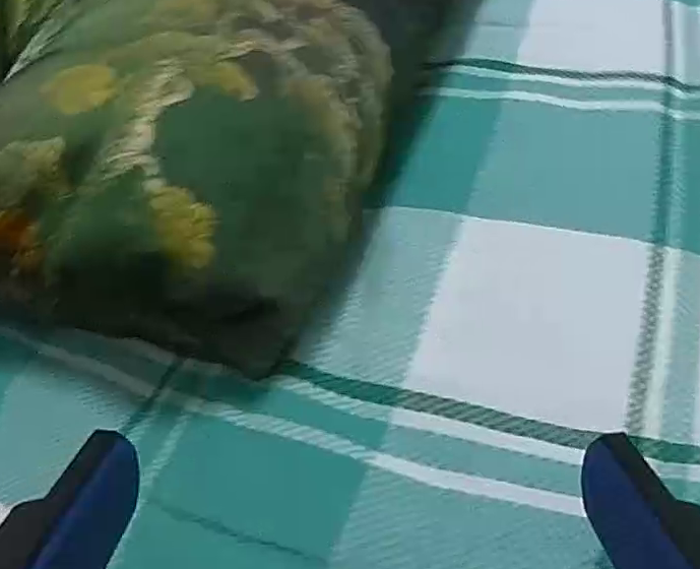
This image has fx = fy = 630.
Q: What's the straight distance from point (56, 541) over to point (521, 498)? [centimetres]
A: Around 13.1 cm
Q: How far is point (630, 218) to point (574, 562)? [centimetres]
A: Around 12.2 cm
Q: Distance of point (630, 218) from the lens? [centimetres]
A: Around 21.1 cm
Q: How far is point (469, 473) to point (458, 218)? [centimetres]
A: Around 9.7 cm
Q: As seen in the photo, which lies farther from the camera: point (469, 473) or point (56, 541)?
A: Point (469, 473)
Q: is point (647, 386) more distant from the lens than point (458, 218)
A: No
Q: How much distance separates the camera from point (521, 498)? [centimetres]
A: Around 17.0 cm
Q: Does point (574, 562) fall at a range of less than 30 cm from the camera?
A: Yes
